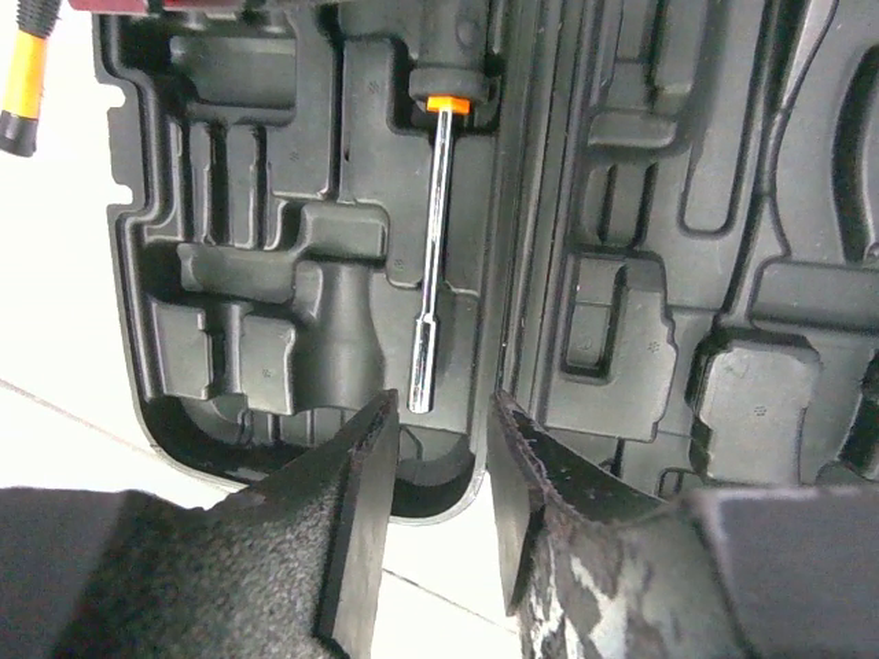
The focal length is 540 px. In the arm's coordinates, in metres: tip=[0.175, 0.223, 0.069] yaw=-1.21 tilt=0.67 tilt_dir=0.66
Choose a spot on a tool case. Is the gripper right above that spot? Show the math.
Tool case: at (661, 267)
Where the gripper would land: (470, 360)
Offset right in the picture ≈ 0.062 m
Offset up in the picture ≈ 0.034 m
Picture right, in the arm's axes = (cos(yaw), sin(yaw)) = (cos(-1.21), sin(-1.21)) = (0.353, -0.936)
Picture up, in the arm's axes = (-sin(yaw), cos(yaw)) = (0.936, 0.353)
Move = offset right × picture right + offset up × picture up = 0.062 × (0.353, -0.936) + 0.034 × (0.936, 0.353) = (0.054, -0.046) m
Goal = tip + move = (0.175, 0.223) + (0.054, -0.046) = (0.229, 0.177) m
Distance to move = √(0.054² + (-0.046)²) = 0.071 m
Lined up (within 0.02 m)? 0.071 ≥ 0.02, so no
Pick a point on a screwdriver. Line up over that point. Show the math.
Screwdriver: at (447, 106)
Where the gripper would land: (470, 360)
Offset right in the picture ≈ -0.007 m
Offset up in the picture ≈ 0.084 m
Picture right, in the arm's axes = (cos(yaw), sin(yaw)) = (cos(-1.21), sin(-1.21)) = (0.353, -0.936)
Picture up, in the arm's axes = (-sin(yaw), cos(yaw)) = (0.936, 0.353)
Move = offset right × picture right + offset up × picture up = -0.007 × (0.353, -0.936) + 0.084 × (0.936, 0.353) = (0.076, 0.036) m
Goal = tip + move = (0.175, 0.223) + (0.076, 0.036) = (0.251, 0.259) m
Distance to move = √(0.076² + 0.036²) = 0.084 m
Lined up before moving (within 0.02 m)? 0.084 ≥ 0.02, so no
